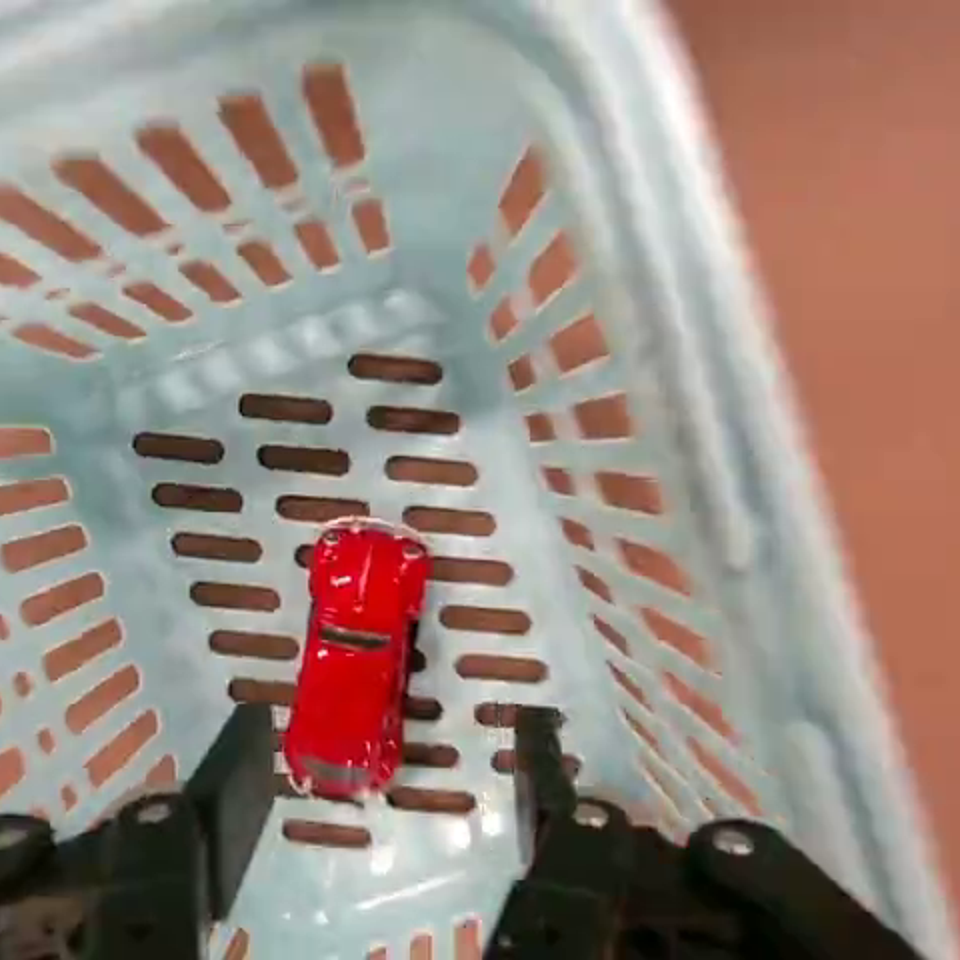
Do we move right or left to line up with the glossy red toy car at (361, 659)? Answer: left
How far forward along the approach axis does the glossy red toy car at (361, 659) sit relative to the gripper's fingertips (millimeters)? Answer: 120 millimeters
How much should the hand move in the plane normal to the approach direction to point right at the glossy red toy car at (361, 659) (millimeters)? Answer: 21 millimeters left / 25 millimeters down
